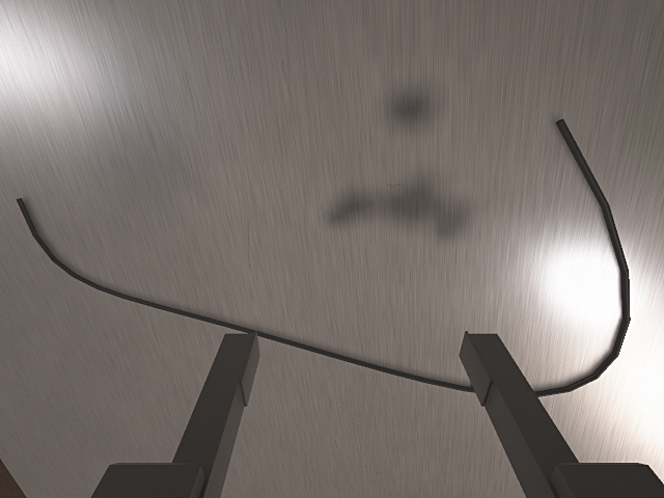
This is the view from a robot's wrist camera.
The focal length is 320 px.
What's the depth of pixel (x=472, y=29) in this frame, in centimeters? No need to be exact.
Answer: Approximately 13 cm
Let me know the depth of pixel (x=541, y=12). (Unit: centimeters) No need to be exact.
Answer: Approximately 13 cm
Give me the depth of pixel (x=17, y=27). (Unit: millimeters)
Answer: Approximately 171 mm
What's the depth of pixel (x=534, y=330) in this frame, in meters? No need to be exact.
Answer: Approximately 0.17 m
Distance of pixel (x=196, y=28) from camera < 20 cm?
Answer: Yes
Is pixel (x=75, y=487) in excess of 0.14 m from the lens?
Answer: Yes
